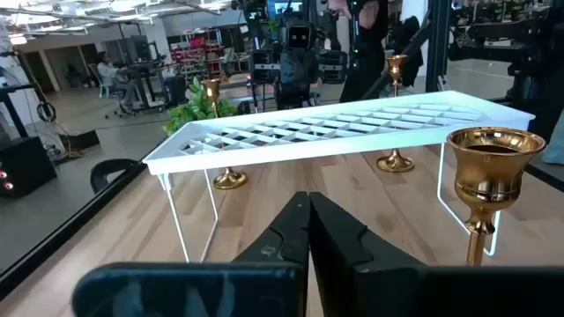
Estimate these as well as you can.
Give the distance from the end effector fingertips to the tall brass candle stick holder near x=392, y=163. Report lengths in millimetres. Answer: 448 mm
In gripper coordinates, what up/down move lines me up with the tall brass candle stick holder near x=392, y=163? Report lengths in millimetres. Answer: down by 125 mm
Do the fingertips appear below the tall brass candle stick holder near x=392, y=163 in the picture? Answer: yes
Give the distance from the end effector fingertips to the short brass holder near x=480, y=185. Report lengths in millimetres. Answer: 71 mm
